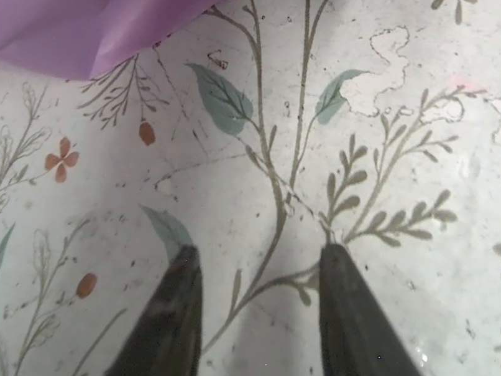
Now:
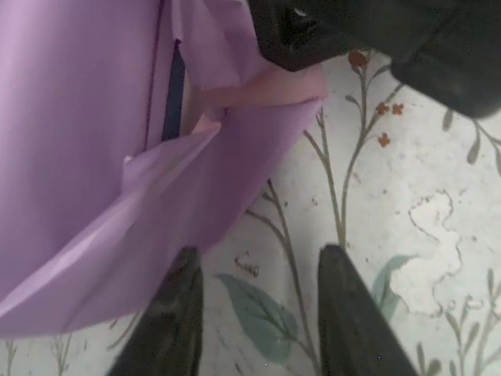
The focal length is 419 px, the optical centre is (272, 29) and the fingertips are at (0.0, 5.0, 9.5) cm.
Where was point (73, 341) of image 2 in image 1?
[45, 98]
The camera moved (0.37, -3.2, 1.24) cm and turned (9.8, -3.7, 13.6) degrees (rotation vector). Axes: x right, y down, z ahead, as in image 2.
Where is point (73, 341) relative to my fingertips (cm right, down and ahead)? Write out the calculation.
Match in image 1: (45, 98)
Lens distortion: small, but non-square pixels can throw off triangulation
Estimated depth ≈ 14.9 cm
Right of the camera ≈ -7.1 cm
Down from the camera ≈ 10.4 cm
From the fingertips = (right, down, depth) − fingertips = (-7.1, 10.4, 14.9) − (0.0, 5.0, 9.5) = (-7.1, 5.4, 5.4) cm
Between the fingers? no
